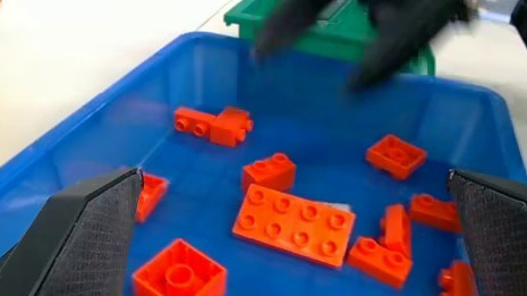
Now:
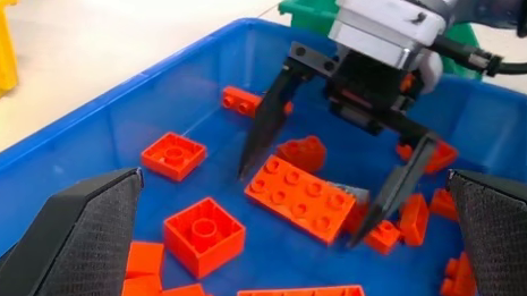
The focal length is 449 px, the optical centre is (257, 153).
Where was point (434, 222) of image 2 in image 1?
[418, 232]
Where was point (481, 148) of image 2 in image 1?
[447, 147]
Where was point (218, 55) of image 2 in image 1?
[166, 74]
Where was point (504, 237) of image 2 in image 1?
on the gripper
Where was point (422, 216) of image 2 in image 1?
[405, 226]
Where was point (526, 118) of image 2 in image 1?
[491, 113]
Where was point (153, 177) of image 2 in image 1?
hidden
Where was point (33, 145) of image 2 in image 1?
out of view
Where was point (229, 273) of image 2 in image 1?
out of view
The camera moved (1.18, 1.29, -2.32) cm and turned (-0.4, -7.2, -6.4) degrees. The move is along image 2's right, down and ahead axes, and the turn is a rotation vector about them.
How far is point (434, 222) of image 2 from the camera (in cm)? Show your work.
In image 1: (418, 232)
Lens distortion: small
With the camera's turn undone = (418, 232) rotated by (0.4, 7.2, 6.4) degrees = (474, 255)
Shift in x = 474 − 434 = 40 px
Pixels from centre = 474 − 257 = 217 px
Depth = (focal length × move right − pixels from centre × move ahead) ÷ shift = (449 × 1.18 − 217 × (-2.32)) ÷ 40 = (529.82 − (-503.44)) ÷ 40 = 1033.26 ÷ 40 = 25.8 cm
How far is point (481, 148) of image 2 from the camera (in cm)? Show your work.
In image 1: (447, 147)
Lens distortion: small
With the camera's turn undone = (447, 147) rotated by (0.4, 7.2, 6.4) degrees = (517, 169)
Shift in x = 517 − 481 = 36 px
Pixels from centre = 517 − 257 = 260 px
Depth = (focal length × move right − pixels from centre × move ahead) ÷ shift = (449 × 1.18 − 260 × (-2.32)) ÷ 36 = (529.82 − (-603.2)) ÷ 36 = 1133.02 ÷ 36 = 31.5 cm
